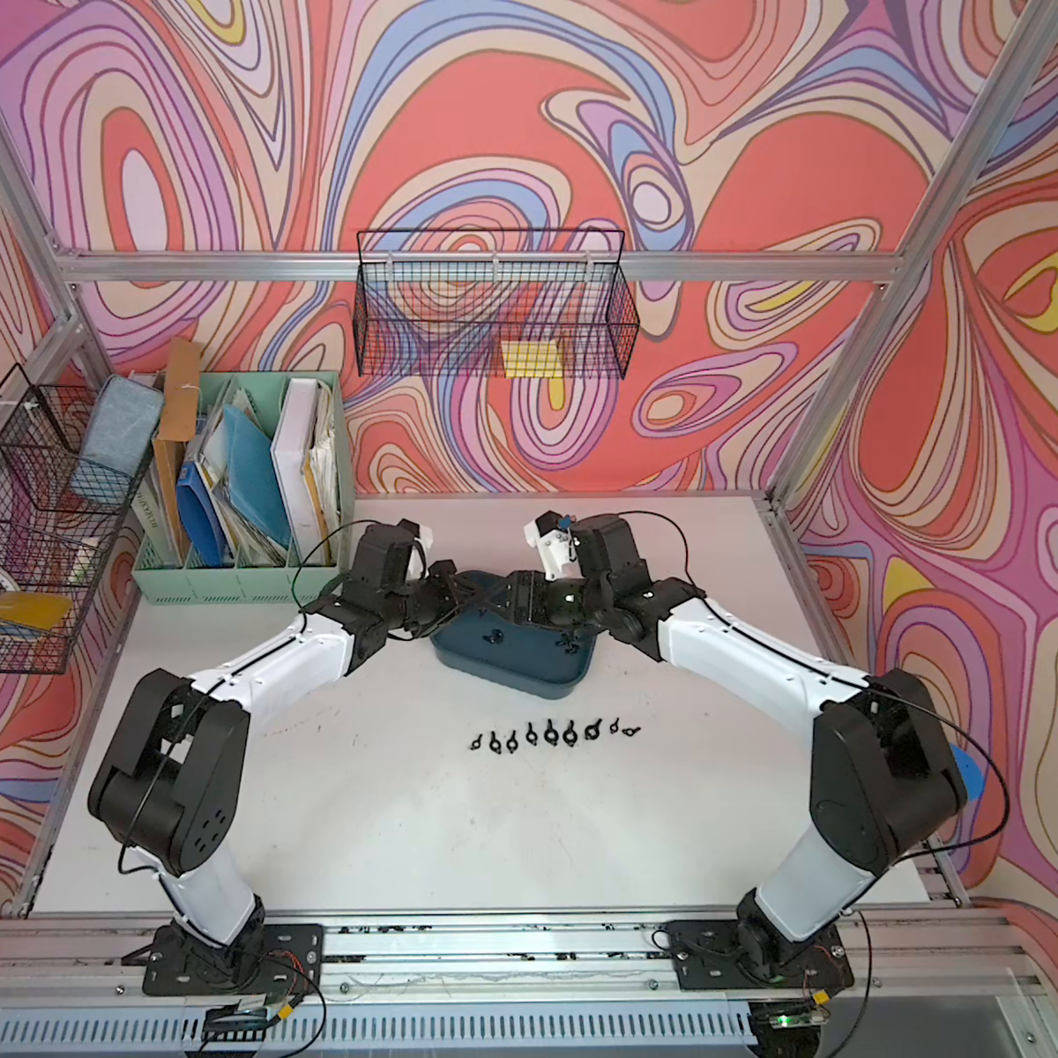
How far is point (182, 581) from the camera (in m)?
1.019
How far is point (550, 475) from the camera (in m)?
1.240
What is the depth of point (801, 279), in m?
0.956
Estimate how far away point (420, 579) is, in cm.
82.2
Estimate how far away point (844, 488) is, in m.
1.082
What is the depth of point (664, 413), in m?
1.136
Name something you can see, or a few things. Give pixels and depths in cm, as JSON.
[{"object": "blue folder", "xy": [253, 482], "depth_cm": 96.0}, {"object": "green plastic file organizer", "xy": [254, 511], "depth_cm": 96.9}, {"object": "brown cardboard folder", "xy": [182, 418], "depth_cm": 87.4}, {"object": "grey blue sponge pad", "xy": [123, 420], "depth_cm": 82.4}, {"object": "yellow sticky note pad", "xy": [544, 364], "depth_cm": 84.4}]
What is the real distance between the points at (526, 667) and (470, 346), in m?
0.514
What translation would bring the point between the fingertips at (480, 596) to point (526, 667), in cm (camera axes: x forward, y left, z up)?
7.3, -7.2, -11.0
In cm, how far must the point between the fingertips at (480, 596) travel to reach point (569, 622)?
15.2
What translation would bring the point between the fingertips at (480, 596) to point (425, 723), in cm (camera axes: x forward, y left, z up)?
6.0, 7.7, -18.9
